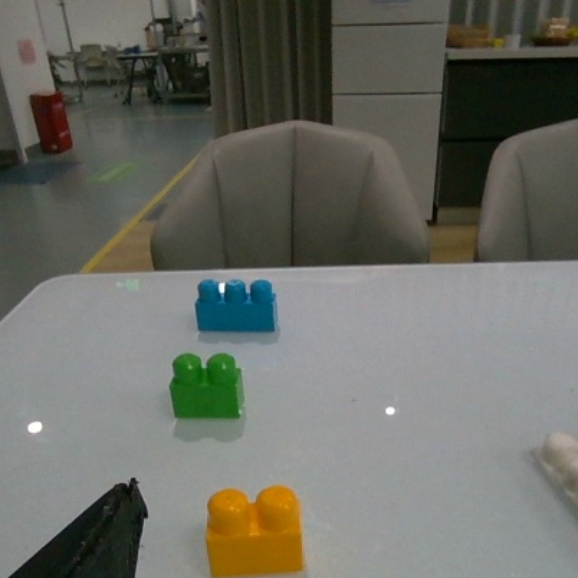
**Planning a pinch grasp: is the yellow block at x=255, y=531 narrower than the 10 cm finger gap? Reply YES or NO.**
YES

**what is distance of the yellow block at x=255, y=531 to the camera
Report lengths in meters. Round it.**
approx. 0.37 m

